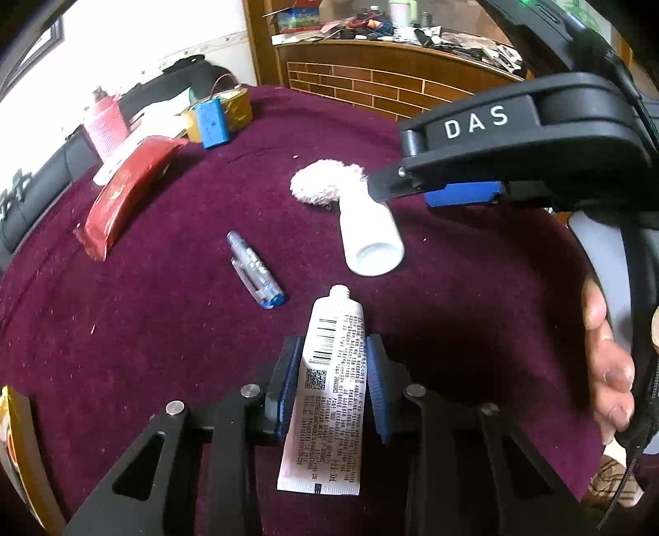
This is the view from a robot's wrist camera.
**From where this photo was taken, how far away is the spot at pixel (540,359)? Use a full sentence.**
In camera coordinates, the spot at pixel (540,359) has a depth of 11.1 cm.

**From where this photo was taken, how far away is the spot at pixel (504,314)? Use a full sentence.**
In camera coordinates, the spot at pixel (504,314) has a depth of 13.0 cm.

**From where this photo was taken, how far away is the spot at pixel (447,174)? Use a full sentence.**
In camera coordinates, the spot at pixel (447,174) has a depth of 7.8 cm.

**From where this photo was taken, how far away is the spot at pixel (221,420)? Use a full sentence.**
In camera coordinates, the spot at pixel (221,420) has a depth of 6.0 cm.

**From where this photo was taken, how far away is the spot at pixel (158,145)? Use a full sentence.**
In camera coordinates, the spot at pixel (158,145) has a depth of 21.6 cm.

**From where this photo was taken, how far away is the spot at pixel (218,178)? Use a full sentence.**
In camera coordinates, the spot at pixel (218,178) has a depth of 22.7 cm.

